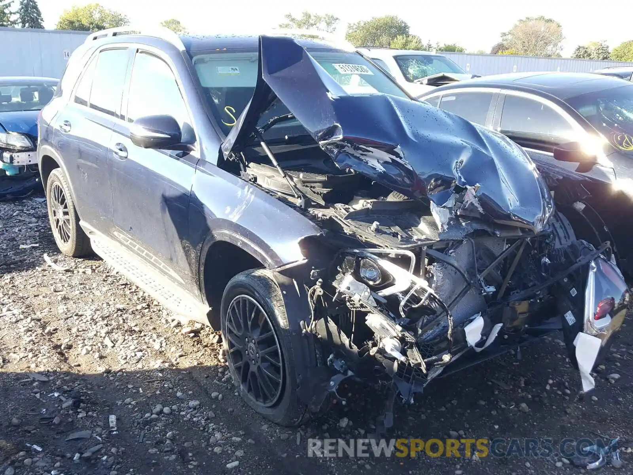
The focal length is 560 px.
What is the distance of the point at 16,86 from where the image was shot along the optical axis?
29.2 feet

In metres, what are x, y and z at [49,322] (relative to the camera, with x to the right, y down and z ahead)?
(-2.06, 0.65, 4.33)

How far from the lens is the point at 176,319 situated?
438cm

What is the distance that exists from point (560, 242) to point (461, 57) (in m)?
26.7

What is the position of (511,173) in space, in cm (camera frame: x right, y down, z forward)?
(113, -37, 327)

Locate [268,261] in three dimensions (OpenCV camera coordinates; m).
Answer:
(-0.25, 0.12, 2.91)

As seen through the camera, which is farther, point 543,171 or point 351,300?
point 543,171

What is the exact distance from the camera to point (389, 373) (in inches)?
103

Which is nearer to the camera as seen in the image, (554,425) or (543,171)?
(554,425)

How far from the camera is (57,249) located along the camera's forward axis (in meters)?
5.93

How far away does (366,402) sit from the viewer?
10.9 feet

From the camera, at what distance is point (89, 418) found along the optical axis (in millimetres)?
3201

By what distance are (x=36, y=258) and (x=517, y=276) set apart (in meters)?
4.66

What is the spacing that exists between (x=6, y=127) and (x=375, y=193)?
20.9ft

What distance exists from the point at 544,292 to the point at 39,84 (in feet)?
29.2

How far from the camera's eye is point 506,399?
3422mm

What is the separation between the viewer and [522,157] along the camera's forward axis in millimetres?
3580

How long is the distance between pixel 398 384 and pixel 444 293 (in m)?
0.49

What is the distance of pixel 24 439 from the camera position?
3.00 m

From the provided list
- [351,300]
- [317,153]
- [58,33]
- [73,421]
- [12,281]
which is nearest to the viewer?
[351,300]

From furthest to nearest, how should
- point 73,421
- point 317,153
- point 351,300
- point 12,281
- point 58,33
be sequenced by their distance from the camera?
point 58,33, point 12,281, point 317,153, point 73,421, point 351,300

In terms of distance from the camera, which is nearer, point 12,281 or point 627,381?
point 627,381

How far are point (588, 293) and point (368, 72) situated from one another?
2446mm
